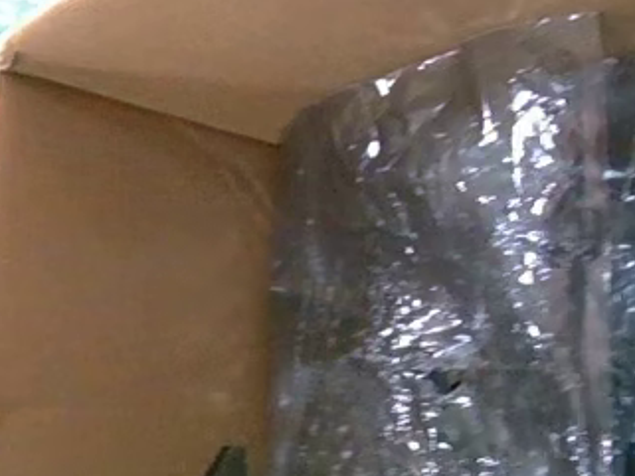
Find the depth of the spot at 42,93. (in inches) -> The camera is 9.9in from the spot at 42,93.
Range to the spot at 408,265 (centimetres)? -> 24.3cm or so.
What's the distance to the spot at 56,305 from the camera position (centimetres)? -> I'd say 25.3cm.
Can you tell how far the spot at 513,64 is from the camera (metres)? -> Somewhere near 0.202m.
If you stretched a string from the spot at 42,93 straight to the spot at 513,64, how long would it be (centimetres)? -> Close to 14.8cm.
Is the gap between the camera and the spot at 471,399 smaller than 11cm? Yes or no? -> no
